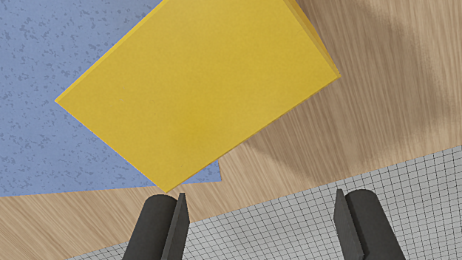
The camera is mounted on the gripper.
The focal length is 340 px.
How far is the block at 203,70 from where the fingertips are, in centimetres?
4.3 cm

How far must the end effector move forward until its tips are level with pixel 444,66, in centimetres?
8.0 cm

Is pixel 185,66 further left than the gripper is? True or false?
true

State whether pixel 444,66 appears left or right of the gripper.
right

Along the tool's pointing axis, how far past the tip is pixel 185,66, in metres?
0.021 m

